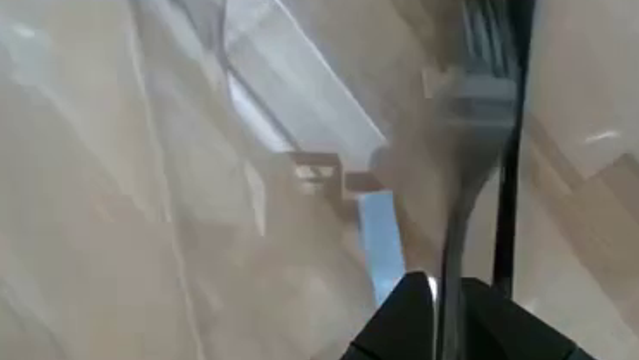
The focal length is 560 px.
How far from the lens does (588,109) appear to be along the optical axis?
0.423 ft

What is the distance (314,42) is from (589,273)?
91mm

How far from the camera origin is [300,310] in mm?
153

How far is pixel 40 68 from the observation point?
0.518 feet

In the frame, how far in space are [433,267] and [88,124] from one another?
98 mm

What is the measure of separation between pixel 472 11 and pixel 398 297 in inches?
3.01

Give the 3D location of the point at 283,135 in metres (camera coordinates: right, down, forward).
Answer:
(-0.009, -0.011, 0.147)

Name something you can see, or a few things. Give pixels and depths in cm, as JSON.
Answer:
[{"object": "black fork", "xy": [483, 19], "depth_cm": 13.1}]

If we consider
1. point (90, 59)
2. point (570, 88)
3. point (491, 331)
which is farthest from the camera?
point (90, 59)

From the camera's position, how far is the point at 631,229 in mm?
131

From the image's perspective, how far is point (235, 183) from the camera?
152 millimetres

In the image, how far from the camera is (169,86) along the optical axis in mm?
151

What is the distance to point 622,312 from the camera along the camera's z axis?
0.439 ft

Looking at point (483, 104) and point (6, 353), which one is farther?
point (6, 353)

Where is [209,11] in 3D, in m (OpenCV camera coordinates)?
(-0.027, -0.042, 0.146)

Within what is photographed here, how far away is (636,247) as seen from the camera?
0.430 feet

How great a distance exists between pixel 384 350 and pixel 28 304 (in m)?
0.134

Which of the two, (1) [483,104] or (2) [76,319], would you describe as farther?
(2) [76,319]
